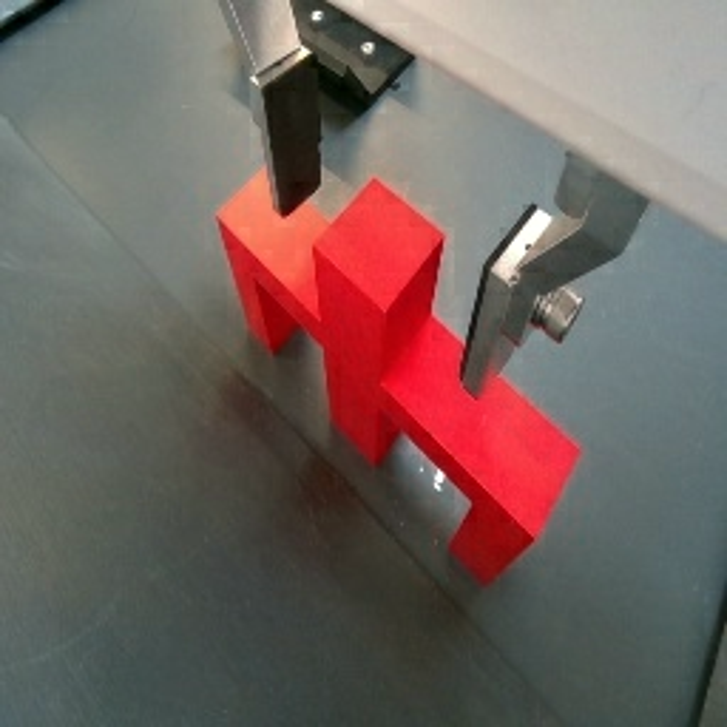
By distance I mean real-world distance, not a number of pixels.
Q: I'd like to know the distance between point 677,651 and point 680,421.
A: 8.5 cm
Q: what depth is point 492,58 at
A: 6.9 cm
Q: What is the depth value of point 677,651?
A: 18.6 cm
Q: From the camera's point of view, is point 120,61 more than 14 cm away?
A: Yes
